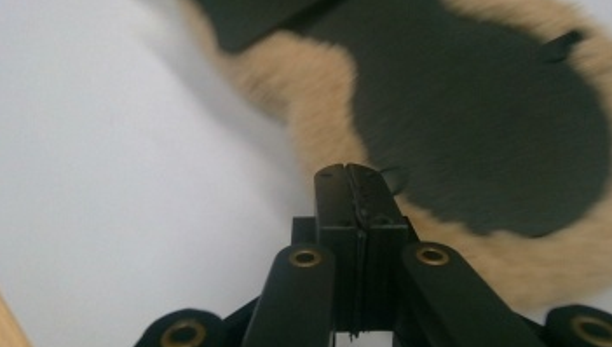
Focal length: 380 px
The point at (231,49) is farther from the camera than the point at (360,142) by 2.6 cm.
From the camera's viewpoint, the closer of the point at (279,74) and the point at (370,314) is the point at (370,314).
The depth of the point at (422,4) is 16.2 cm.
